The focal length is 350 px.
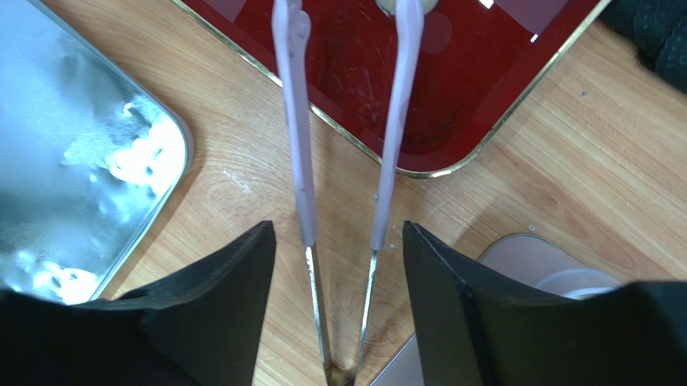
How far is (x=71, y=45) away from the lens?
165 mm

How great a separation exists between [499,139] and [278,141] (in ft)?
0.341

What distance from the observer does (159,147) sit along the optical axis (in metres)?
0.170

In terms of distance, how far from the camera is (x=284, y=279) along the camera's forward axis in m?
0.178

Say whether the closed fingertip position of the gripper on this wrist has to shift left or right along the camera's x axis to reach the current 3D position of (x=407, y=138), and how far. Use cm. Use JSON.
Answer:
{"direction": "right", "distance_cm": 3.2}

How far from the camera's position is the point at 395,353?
0.590 feet

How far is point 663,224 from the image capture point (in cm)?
16.0

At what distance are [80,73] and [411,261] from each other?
0.586 feet

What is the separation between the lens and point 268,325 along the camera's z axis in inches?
7.19

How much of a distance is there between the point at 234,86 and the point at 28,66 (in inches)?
4.05

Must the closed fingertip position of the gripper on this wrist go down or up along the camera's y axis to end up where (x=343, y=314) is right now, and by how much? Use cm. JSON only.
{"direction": "down", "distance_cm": 4.7}

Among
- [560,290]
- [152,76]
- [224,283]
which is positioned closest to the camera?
[224,283]

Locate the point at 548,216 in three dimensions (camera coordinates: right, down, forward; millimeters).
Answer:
(99, 12, 163)

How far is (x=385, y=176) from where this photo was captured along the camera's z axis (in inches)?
5.89

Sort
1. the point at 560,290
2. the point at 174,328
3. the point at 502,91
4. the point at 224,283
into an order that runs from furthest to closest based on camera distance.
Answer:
the point at 502,91 > the point at 560,290 > the point at 224,283 > the point at 174,328

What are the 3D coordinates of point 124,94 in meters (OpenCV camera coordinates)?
(-0.104, -0.048, 0.167)

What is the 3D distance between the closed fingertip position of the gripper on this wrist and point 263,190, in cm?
4.6

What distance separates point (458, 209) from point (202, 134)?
13.0 cm

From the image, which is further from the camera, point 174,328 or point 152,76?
point 152,76

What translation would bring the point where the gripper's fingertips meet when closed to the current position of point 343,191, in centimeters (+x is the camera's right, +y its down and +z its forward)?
(0.3, -1.7, 1.9)

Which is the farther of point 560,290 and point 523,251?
point 523,251

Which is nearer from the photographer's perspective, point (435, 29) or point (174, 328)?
point (174, 328)

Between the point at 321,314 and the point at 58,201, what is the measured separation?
0.149 m

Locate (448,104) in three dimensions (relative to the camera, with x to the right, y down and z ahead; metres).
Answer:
(0.050, -0.040, 0.156)

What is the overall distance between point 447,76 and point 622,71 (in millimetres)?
76

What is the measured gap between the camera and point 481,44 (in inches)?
5.96

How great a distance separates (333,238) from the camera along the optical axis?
17.3cm
